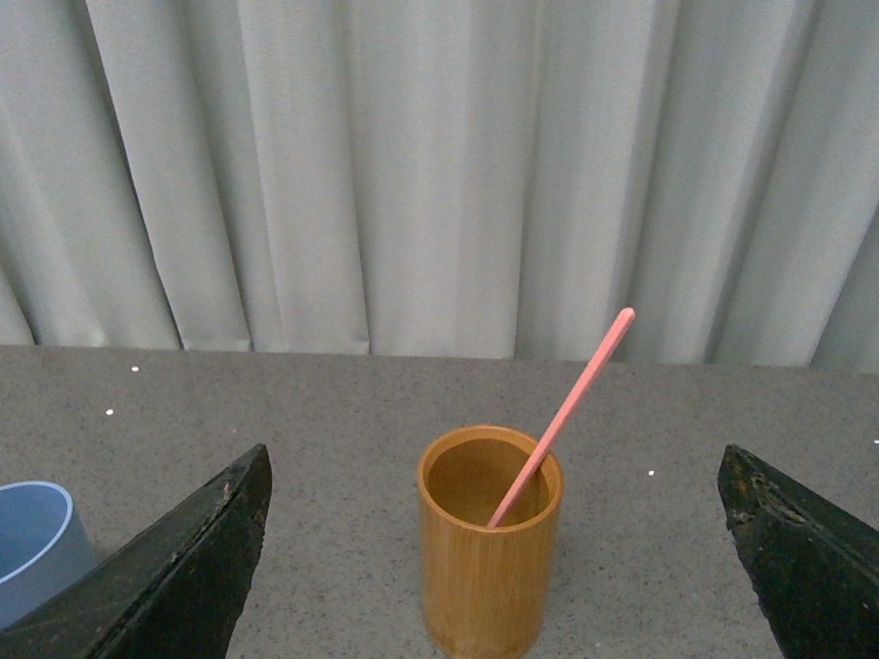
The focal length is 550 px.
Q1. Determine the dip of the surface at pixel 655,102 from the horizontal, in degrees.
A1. 88°.

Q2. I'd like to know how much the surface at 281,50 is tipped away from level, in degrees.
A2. 89°.

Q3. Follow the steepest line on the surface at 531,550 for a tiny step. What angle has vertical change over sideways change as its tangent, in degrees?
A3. 88°.

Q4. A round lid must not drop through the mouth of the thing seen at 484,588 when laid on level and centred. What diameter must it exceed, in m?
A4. 0.073m.

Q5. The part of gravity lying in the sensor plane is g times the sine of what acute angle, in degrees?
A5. 60°.

